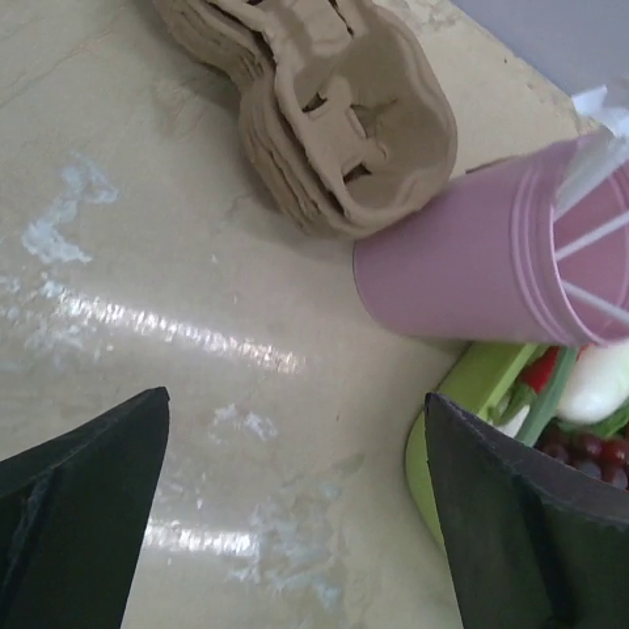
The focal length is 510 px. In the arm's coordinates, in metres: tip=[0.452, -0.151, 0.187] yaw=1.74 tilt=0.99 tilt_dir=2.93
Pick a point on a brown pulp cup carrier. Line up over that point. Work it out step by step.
Brown pulp cup carrier: at (347, 127)
Going straight down, the gripper lands at: (160, 371)
Gap right in the picture ≈ 0.098 m
Gap up in the picture ≈ 0.147 m
Picture right, in the arm's axes = (cos(yaw), sin(yaw)) = (cos(1.74), sin(1.74)) = (-0.168, 0.986)
Picture up, in the arm's axes = (-sin(yaw), cos(yaw)) = (-0.986, -0.168)
Move = gap right × picture right + gap up × picture up = 0.098 × (-0.168, 0.986) + 0.147 × (-0.986, -0.168) = (-0.161, 0.072) m
Goal = tip + move = (0.452, -0.151) + (-0.161, 0.072) = (0.291, -0.079) m
Distance to move = √((-0.161)² + 0.072²) = 0.176 m
Lined up already (within 0.02 m)? 0.176 ≥ 0.02, so no
